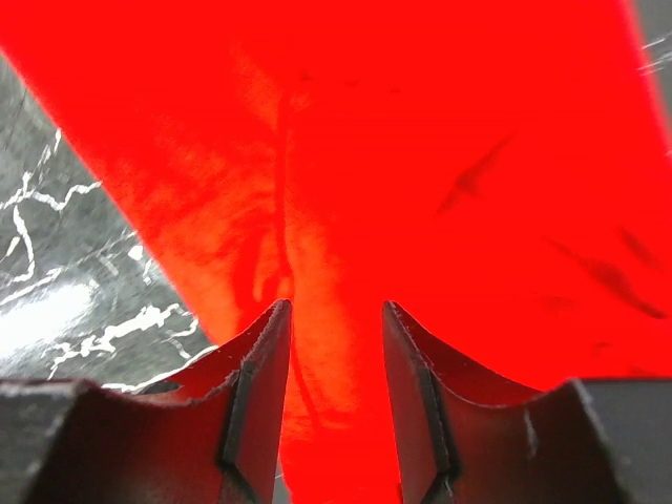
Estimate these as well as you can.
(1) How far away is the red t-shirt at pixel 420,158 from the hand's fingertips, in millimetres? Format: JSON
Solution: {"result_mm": 80}
